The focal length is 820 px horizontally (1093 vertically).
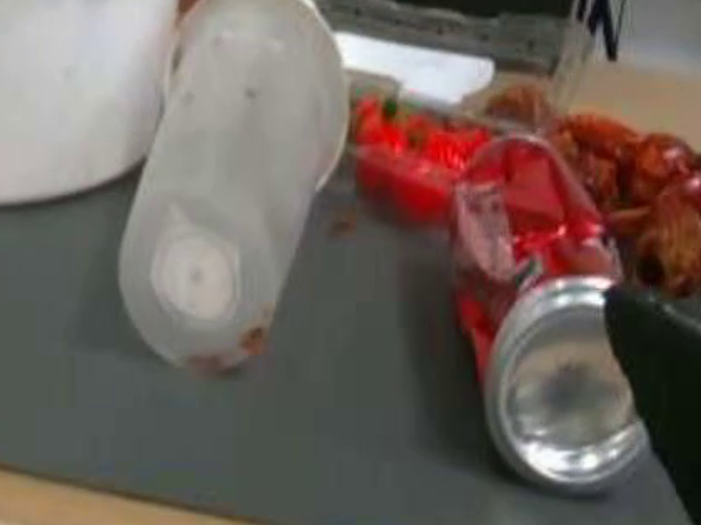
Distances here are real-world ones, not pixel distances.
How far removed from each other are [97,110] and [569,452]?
0.237 m

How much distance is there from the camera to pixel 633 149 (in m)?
0.511

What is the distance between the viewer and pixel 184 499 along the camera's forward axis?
23.8 cm

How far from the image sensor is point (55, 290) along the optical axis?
1.042 ft

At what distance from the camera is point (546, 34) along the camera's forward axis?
552 mm

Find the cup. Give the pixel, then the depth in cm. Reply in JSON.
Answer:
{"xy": [231, 160], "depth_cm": 28.8}

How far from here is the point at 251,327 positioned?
0.934ft

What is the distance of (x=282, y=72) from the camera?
13.34 inches

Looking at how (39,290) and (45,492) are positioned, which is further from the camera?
(39,290)

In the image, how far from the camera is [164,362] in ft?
0.962

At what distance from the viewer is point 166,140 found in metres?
0.296

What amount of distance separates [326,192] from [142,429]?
20.6cm

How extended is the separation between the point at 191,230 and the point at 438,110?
0.248 m

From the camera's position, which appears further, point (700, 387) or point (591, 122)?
point (591, 122)

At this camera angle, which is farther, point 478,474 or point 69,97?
point 69,97

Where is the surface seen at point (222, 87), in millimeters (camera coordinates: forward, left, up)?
(314, 50, 51)

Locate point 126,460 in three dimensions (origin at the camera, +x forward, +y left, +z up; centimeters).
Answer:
(24.6, 7.0, -4.7)

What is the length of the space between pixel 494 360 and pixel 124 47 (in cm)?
21.1
